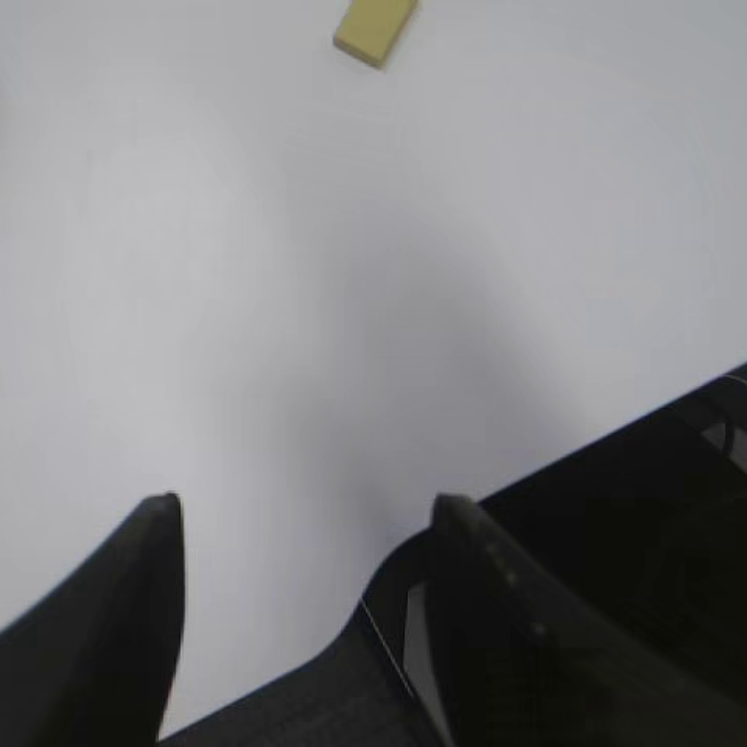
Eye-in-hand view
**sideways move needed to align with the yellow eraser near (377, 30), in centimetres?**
3.0 centimetres to the right.

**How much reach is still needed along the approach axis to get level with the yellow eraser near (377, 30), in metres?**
0.219 metres.

